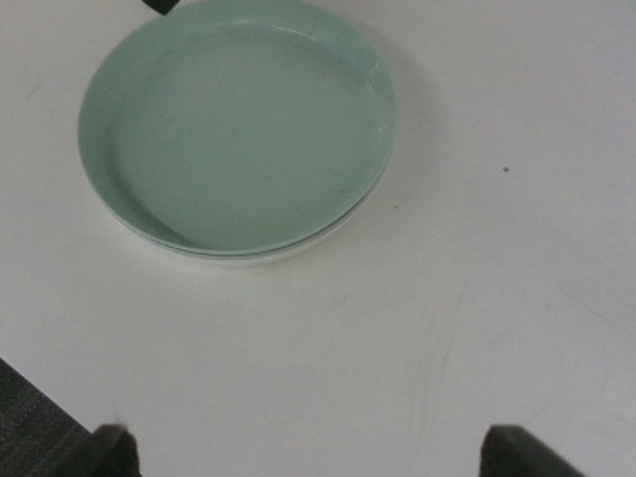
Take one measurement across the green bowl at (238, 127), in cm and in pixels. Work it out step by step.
Physical span ≈ 18.4 cm
Edge pixels: (79, 125), (394, 125)
Span in the image = 394 - 79 = 315 px
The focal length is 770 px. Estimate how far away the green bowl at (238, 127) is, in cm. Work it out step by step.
Distance from the camera = focal length × physical span / span in the image = 770 × 18.4 / 315 = 45.0 cm
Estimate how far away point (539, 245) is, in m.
0.418
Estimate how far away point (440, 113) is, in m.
0.463
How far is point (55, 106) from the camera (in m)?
0.496
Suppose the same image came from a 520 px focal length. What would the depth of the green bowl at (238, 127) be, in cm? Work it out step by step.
Distance from the camera = focal length × physical span / span in the image = 520 × 18.4 / 315 = 30.4 cm
